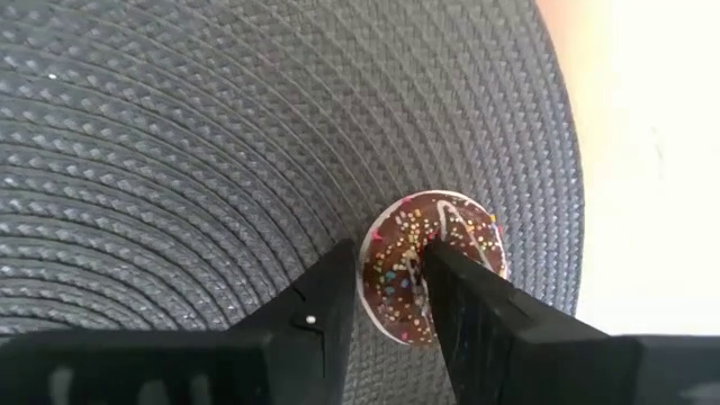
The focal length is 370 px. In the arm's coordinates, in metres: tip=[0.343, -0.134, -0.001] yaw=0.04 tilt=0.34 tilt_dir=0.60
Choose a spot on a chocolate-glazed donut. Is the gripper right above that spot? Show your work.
Chocolate-glazed donut: pixel (433, 214)
Where the gripper would land: (394, 264)
Gap right in the image ≈ 0.012 m
Gap up in the image ≈ 0.015 m
Image right, in the arm's axes = (cos(yaw), sin(yaw)) = (cos(0.04), sin(0.04)) = (0.999, 0.040)
Image up, in the arm's axes = (-sin(yaw), cos(yaw)) = (-0.040, 0.999)
Move = gap right * image right + gap up * image up = 0.012 * (0.999, 0.040) + 0.015 * (-0.040, 0.999) = (0.011, 0.015) m
Goal = tip + move = (0.343, -0.134) + (0.011, 0.015) = (0.354, -0.119) m
Length of the move = sqrt(0.011^2 + 0.015^2) = 0.019 m
Lined up (within 0.02 m)? 0.019 < 0.02, so yes
